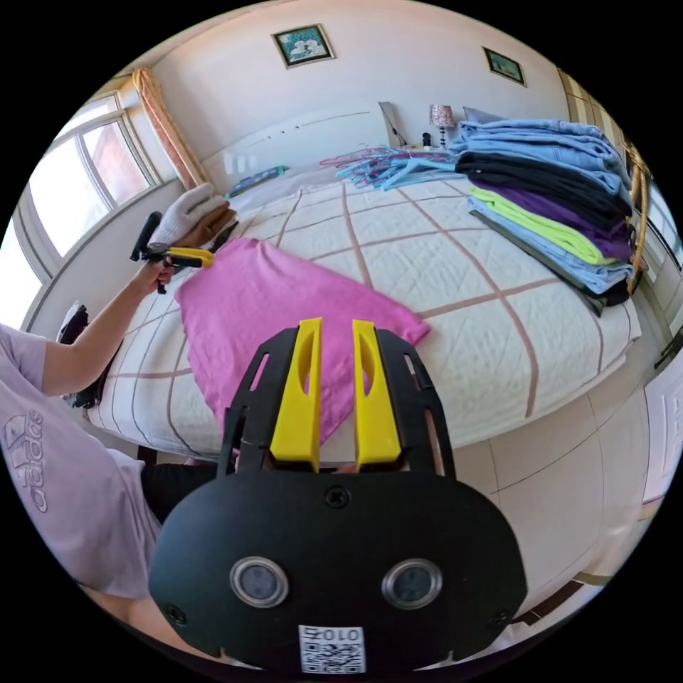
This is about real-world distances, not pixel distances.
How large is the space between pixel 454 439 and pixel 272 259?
411 millimetres

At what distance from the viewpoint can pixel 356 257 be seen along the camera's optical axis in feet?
1.058

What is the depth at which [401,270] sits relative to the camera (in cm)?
27.9

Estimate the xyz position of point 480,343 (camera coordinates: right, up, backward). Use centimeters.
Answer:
(15.9, 0.6, -19.5)

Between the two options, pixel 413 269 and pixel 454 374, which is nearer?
pixel 454 374

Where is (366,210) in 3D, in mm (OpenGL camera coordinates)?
(64, 350, -433)

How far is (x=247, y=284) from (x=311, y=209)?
38.0cm

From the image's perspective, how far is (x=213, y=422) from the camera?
0.236 metres

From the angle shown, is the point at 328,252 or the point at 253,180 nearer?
the point at 328,252

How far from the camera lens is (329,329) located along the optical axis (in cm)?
22.5

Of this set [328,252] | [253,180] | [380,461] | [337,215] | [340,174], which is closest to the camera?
[380,461]

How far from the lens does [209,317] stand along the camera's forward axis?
1.018 ft

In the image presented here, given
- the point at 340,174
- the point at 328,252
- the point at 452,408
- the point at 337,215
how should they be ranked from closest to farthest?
1. the point at 452,408
2. the point at 328,252
3. the point at 337,215
4. the point at 340,174

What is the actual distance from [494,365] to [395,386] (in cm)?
18.0

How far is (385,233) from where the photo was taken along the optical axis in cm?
34.9

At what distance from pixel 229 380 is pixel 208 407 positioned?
0.206ft

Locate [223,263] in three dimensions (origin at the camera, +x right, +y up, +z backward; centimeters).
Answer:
(-27.6, 19.9, -39.2)

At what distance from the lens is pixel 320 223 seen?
1.450 ft

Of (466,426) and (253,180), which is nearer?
(466,426)

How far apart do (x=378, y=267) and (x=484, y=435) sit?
0.930ft

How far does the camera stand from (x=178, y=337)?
13.10 inches

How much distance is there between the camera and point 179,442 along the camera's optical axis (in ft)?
0.885

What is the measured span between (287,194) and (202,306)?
747 millimetres
